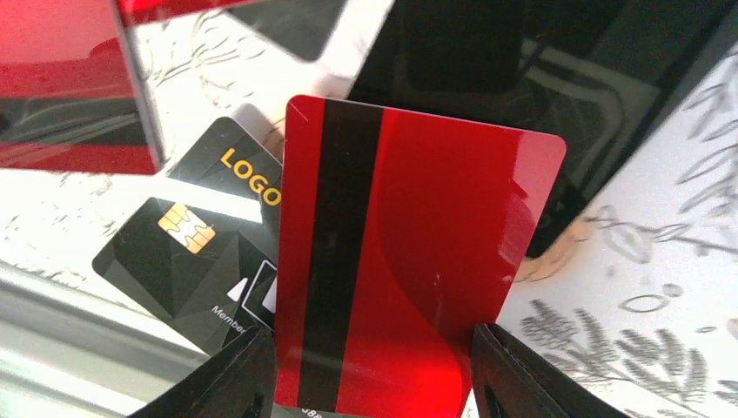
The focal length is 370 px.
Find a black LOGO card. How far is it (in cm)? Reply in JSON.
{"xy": [187, 252], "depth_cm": 9.2}
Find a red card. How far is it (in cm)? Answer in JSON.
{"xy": [408, 261], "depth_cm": 8.3}
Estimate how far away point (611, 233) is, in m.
0.08
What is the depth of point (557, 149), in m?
0.07
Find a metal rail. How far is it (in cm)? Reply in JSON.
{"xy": [53, 331], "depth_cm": 11.5}
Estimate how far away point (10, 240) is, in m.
0.10
